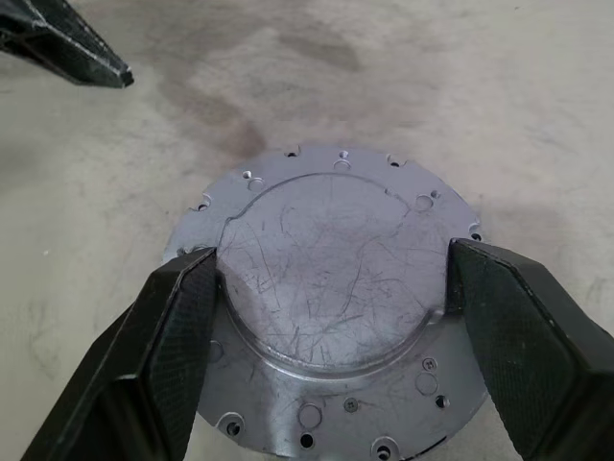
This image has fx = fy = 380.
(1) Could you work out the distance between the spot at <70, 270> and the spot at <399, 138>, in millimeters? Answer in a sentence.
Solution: A string stretched from the spot at <70, 270> to the spot at <399, 138> would measure 134 millimeters.
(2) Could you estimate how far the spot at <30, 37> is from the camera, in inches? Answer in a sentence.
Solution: The range from the camera to the spot at <30, 37> is 3.9 inches.
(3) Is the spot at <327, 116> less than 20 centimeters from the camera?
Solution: Yes.
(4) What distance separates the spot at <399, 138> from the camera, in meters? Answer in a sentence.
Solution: Seen from the camera, the spot at <399, 138> lies at a depth of 0.157 meters.
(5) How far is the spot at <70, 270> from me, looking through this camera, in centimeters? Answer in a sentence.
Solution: Measured from the camera, the spot at <70, 270> is 12.9 centimeters away.
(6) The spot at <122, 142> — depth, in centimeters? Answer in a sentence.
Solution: The z-distance from the camera to the spot at <122, 142> is 16.5 centimeters.
